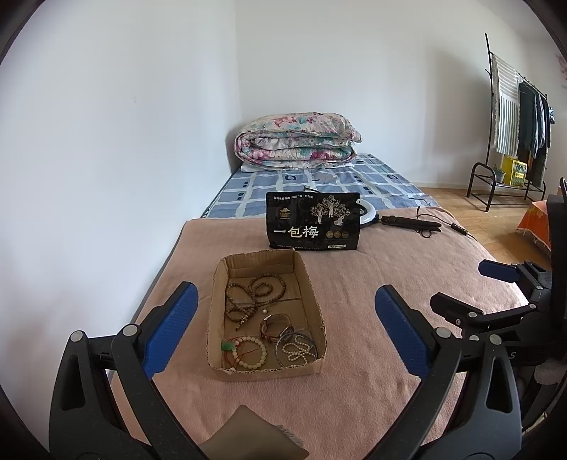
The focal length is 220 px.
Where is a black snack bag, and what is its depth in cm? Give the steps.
Location: (300, 219)
Opposite edges: (266, 220), (359, 220)
Size in pixels = 359 - 266 = 93 px
True size: about 23.4 cm
Distance = focal length * true size / size in pixels = 220 * 23.4 / 93 = 55.4 cm
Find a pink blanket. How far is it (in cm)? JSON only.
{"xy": [333, 401], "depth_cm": 23.4}
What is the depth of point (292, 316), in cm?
38.0
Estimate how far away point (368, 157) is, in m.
1.54
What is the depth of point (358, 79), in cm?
138.6
